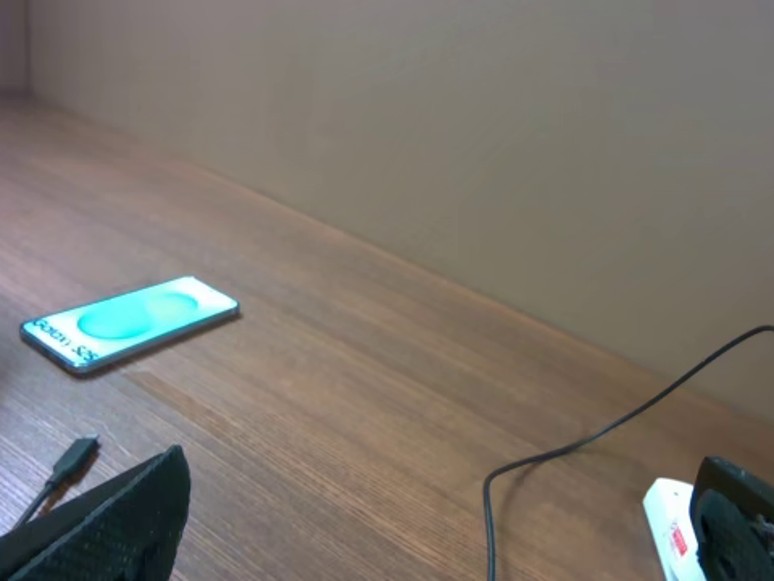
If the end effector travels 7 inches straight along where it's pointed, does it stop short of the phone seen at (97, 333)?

Yes.

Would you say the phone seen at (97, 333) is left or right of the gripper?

left

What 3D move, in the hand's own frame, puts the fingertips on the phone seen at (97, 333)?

9.9 inches left, 4.5 inches down, 10.0 inches forward.

